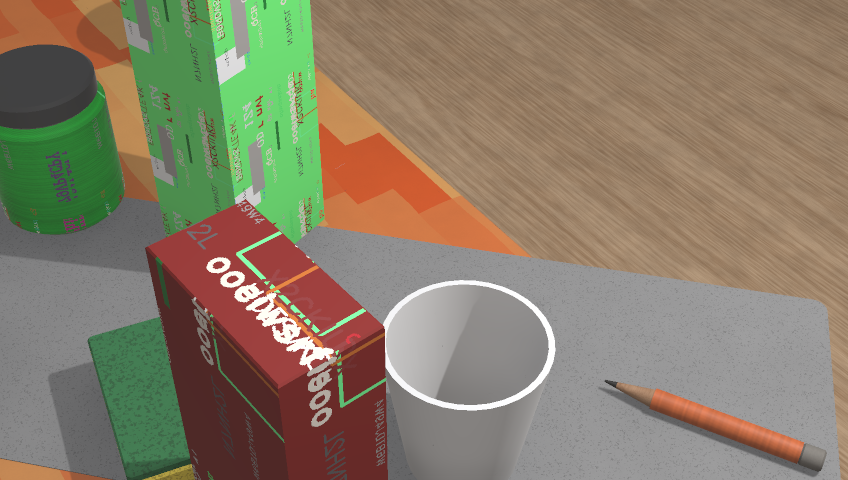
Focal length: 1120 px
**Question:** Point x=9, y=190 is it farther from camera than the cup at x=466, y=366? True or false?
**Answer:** True.

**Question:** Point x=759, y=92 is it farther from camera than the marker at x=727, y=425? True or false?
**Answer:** True.

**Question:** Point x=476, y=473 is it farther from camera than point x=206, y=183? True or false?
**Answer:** False.

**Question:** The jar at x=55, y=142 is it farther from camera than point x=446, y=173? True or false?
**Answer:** False.

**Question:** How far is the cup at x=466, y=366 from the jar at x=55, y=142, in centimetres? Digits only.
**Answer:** 26.9

